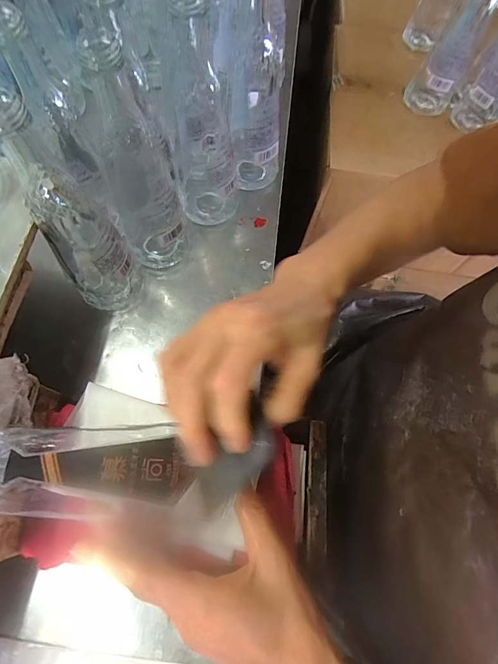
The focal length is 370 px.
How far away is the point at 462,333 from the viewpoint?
24.5cm

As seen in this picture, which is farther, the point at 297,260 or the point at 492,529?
the point at 297,260

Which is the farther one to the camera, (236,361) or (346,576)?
(346,576)

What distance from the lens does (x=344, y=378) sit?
0.398 meters

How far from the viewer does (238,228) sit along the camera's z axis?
16.62 inches

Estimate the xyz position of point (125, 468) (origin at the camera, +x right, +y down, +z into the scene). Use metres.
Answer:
(-0.071, 0.077, 0.208)

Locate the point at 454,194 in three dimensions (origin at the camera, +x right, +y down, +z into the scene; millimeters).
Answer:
(164, -112, 301)

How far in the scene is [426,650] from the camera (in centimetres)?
20.8

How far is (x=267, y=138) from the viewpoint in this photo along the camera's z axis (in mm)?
381

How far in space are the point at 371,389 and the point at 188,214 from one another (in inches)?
10.58

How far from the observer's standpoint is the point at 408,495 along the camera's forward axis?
240 mm

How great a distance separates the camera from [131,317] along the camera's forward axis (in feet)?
1.241

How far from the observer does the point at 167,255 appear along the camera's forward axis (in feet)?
1.293

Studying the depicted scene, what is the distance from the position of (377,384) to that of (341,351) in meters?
0.150

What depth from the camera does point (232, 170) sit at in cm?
36.9

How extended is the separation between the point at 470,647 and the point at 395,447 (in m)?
0.102

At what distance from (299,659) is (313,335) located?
6.83 inches

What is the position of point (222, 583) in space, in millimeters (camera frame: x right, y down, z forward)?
(-16, 138, 208)

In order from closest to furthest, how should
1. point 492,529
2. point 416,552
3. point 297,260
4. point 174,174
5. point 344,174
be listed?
point 492,529 < point 416,552 < point 297,260 < point 174,174 < point 344,174

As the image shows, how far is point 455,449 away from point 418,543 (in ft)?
0.198

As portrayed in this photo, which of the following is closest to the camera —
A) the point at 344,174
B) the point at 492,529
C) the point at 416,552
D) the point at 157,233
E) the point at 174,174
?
the point at 492,529

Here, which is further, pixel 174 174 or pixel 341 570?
pixel 174 174

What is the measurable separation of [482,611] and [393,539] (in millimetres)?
59
